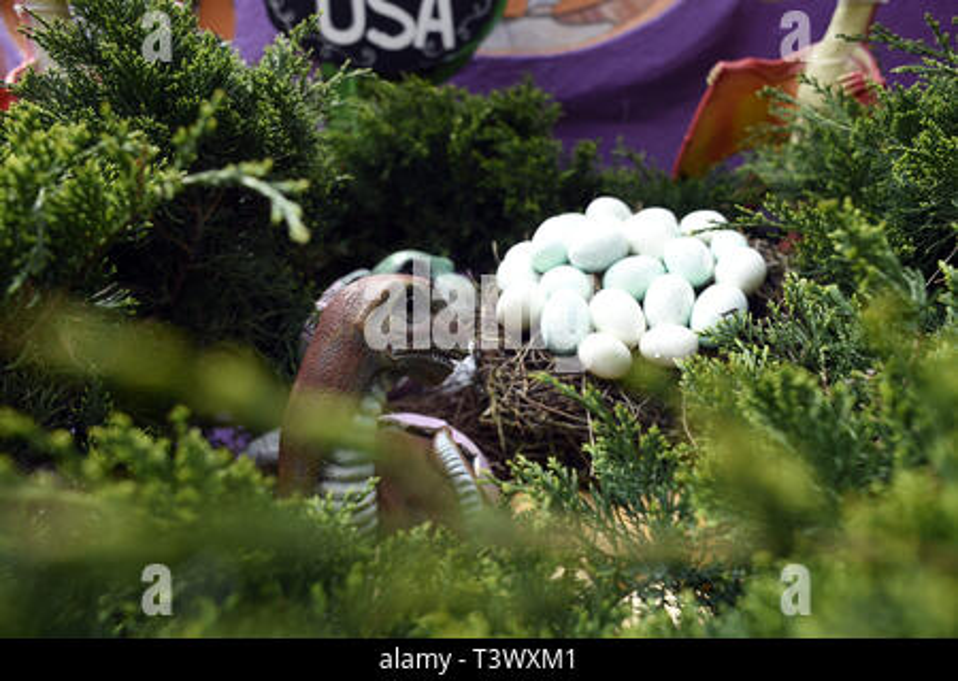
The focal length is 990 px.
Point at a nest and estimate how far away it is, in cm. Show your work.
Pixel: (543, 405)
Edges: (394, 409), (778, 299)
Size in pixels = √((778 − 394)² + (409 − 299)²) = 399 px
Real size ≈ 38.7 cm
Distance from the camera = focal length × real size ÷ size in pixels = 990 × 38.7 ÷ 399 = 96.0 cm
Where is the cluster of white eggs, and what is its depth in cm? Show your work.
Pixel: (626, 284)
Edges: (501, 294), (765, 271)
Size in pixels = √((765 − 501)² + (294 − 271)²) = 265 px
Real size ≈ 25.6 cm
Distance from the camera = focal length × real size ÷ size in pixels = 990 × 25.6 ÷ 265 = 95.6 cm
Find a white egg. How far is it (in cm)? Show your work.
Pixel: (565, 322)
Edges: (560, 354), (569, 292)
Size in pixels = √((569 − 560)² + (354 − 292)²) = 63 px
Real size ≈ 5.9 cm
Distance from the camera = focal length × real size ÷ size in pixels = 990 × 5.9 ÷ 63 = 92.7 cm
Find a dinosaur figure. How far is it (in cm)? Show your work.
Pixel: (367, 384)
Edges: (339, 290), (403, 526)
Size in pixels = √((403 − 339)² + (526 − 290)²) = 245 px
Real size ≈ 18.7 cm
Distance from the camera = focal length × real size ÷ size in pixels = 990 × 18.7 ÷ 245 = 75.6 cm
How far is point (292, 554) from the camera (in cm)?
55.1
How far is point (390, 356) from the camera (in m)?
0.757
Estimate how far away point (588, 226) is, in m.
0.978
